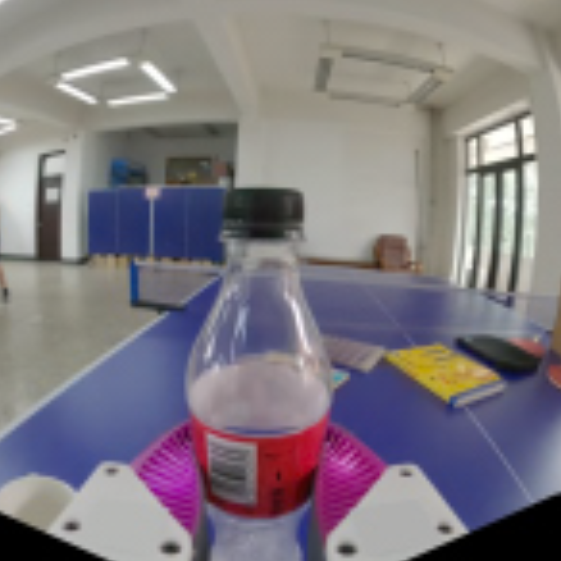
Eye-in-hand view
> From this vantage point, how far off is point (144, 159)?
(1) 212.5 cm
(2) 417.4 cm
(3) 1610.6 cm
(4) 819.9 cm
(4) 819.9 cm
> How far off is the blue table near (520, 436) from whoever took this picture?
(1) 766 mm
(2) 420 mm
(2) 420 mm
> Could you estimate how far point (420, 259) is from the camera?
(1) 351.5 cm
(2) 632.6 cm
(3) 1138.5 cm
(2) 632.6 cm
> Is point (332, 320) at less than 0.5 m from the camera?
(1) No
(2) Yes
(1) No
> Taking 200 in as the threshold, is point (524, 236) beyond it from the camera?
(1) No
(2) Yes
(1) No
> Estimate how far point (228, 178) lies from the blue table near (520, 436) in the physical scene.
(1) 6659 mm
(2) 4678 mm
(1) 6659 mm
